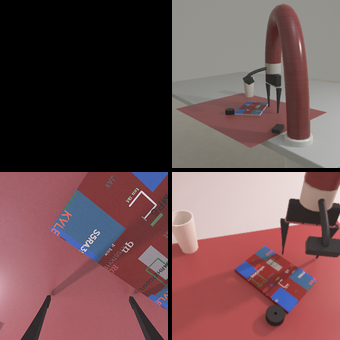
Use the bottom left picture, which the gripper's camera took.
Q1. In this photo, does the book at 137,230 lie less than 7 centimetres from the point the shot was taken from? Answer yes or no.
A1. no

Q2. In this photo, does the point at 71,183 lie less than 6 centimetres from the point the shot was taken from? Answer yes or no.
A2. no

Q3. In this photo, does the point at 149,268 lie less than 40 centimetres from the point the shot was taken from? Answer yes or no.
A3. yes

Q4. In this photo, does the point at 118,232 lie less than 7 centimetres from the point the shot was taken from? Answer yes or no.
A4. no

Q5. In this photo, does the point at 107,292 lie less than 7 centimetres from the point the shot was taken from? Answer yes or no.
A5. no

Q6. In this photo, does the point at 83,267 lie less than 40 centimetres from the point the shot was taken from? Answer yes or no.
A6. yes

